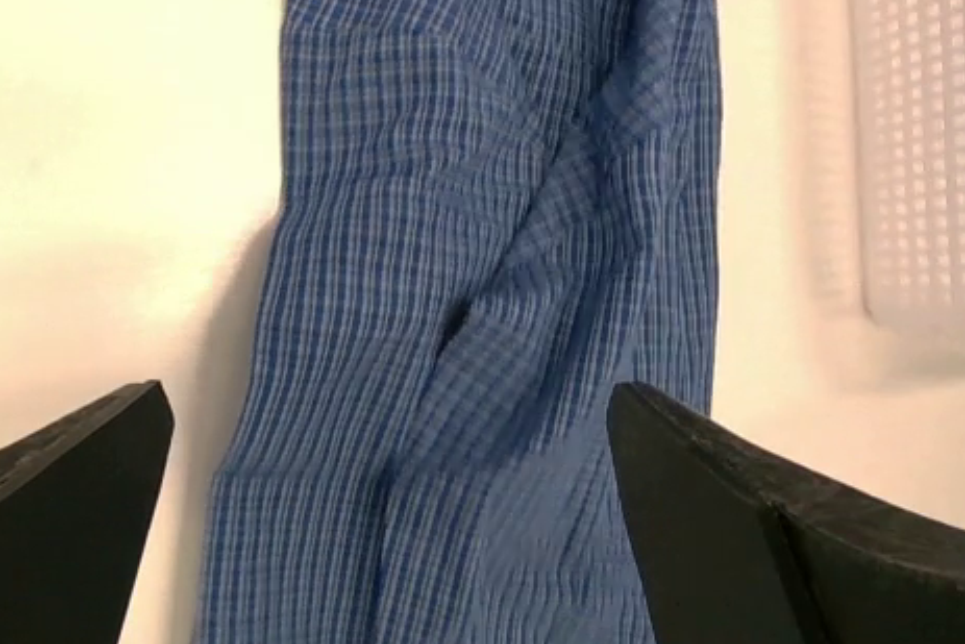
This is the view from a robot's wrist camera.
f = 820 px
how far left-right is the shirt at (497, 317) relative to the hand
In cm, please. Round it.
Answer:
right: 4 cm
